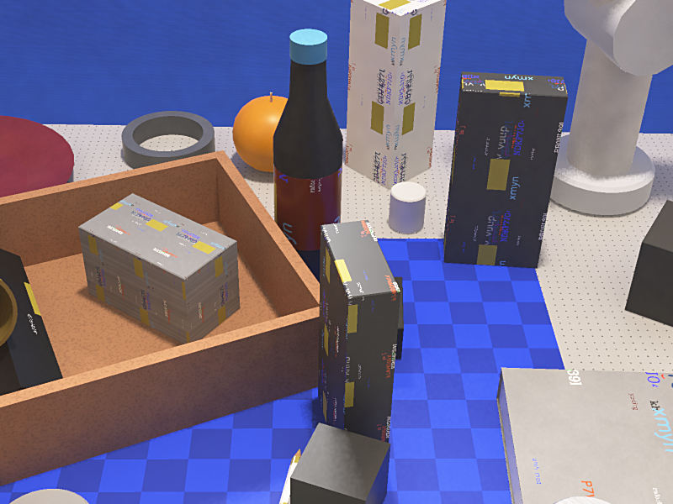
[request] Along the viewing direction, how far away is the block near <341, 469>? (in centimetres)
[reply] 66.9
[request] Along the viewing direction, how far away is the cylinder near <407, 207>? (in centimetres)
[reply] 96.1
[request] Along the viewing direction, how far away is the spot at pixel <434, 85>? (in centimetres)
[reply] 101.5
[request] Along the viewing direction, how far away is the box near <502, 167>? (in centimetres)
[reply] 87.6
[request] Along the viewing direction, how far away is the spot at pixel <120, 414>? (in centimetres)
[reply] 73.0
